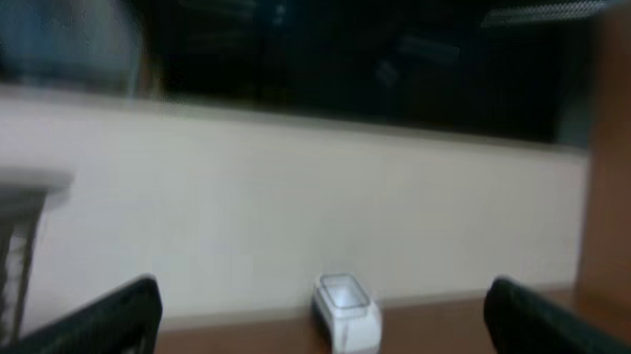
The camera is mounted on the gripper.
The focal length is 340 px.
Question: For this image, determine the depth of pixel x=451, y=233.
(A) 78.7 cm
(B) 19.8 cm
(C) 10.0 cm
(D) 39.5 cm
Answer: A

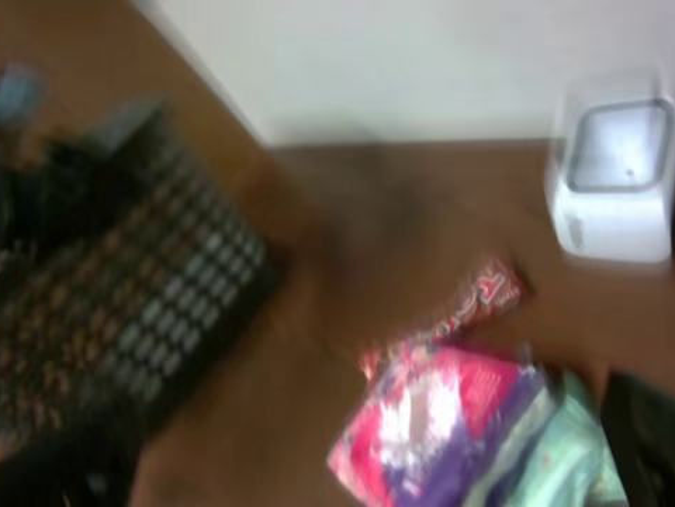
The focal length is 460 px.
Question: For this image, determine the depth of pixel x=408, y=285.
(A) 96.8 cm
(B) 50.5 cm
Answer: B

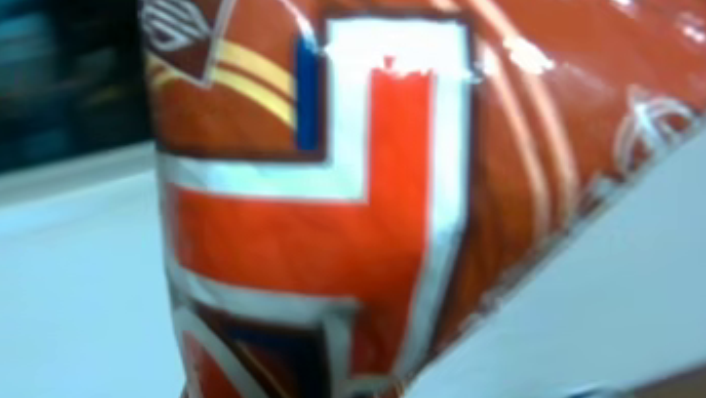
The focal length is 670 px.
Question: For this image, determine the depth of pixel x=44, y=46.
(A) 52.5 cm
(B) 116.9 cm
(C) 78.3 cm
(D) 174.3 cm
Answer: A

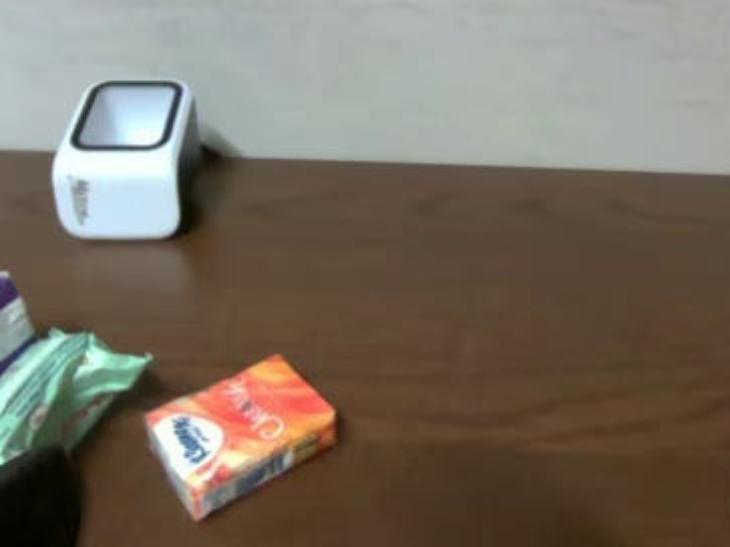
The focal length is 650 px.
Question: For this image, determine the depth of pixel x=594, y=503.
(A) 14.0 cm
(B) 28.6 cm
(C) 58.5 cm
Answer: B

